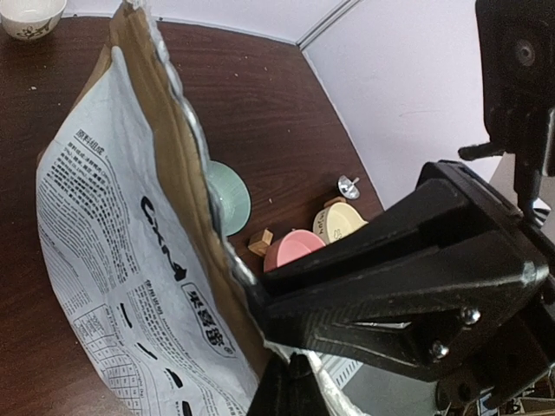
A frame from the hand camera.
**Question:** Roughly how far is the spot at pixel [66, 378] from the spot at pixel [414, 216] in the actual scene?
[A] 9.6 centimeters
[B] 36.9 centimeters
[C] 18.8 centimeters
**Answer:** B

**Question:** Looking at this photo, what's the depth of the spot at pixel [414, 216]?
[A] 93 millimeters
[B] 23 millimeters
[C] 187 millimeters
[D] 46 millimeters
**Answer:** A

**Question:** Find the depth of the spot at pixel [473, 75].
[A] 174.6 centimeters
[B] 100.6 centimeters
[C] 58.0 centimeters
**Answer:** C

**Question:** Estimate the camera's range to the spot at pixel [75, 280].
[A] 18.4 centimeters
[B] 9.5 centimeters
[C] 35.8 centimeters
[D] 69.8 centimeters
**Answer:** A

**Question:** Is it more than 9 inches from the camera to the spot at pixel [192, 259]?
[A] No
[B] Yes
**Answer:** A

